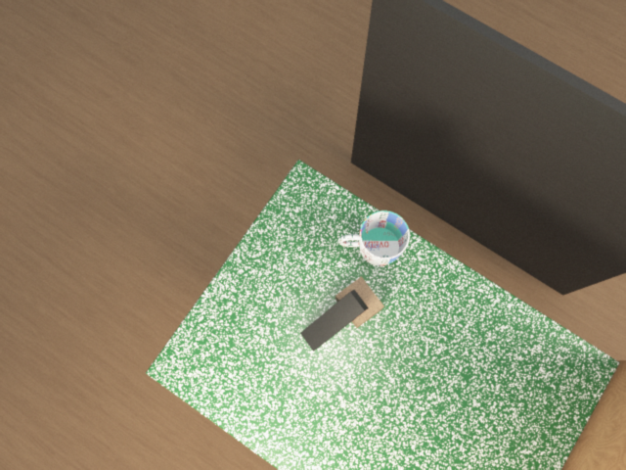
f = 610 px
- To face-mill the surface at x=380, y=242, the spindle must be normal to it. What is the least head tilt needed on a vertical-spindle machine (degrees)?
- 0°
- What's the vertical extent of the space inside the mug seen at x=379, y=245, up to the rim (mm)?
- 99 mm
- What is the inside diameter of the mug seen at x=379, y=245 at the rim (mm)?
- 90 mm
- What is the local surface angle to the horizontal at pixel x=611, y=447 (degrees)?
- 90°
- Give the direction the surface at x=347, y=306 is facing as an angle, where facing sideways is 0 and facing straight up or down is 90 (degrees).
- 57°
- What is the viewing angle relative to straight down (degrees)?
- 14°
